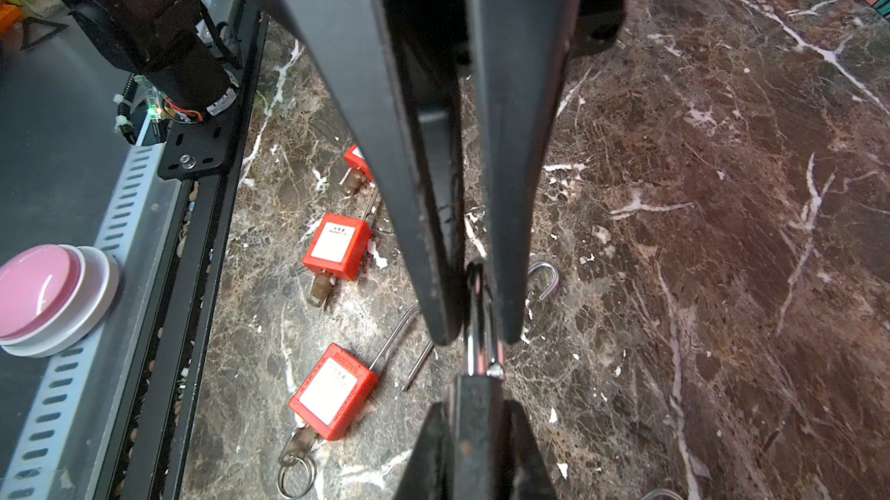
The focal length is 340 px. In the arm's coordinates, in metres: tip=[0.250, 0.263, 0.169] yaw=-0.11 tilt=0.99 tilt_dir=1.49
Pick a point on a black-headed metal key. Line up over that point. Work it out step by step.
Black-headed metal key: at (473, 432)
Spot straight below the gripper: (479, 430)
Gap right in the picture ~ 0.002 m
Gap up in the picture ~ -0.004 m
Picture right, in the arm's axes = (cos(yaw), sin(yaw)) = (cos(-0.11), sin(-0.11)) = (0.994, -0.110)
Picture up, in the arm's axes = (-sin(yaw), cos(yaw)) = (0.110, 0.994)
Move = gap right * picture right + gap up * picture up = 0.002 * (0.994, -0.110) + (-0.004) * (0.110, 0.994) = (0.002, -0.004) m
Goal = tip + move = (0.250, 0.263) + (0.002, -0.004) = (0.252, 0.259) m
Distance to move = sqrt(0.002**2 + (-0.004)**2) = 0.004 m
Already lined up (within 0.02 m)? 0.004 < 0.02, so yes
